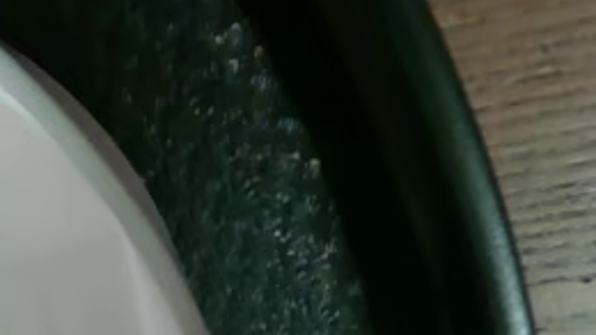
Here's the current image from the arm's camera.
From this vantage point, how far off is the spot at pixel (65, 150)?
0.104 m
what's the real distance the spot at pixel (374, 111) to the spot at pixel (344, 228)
0.023 m
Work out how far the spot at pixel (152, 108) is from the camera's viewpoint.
0.101 m
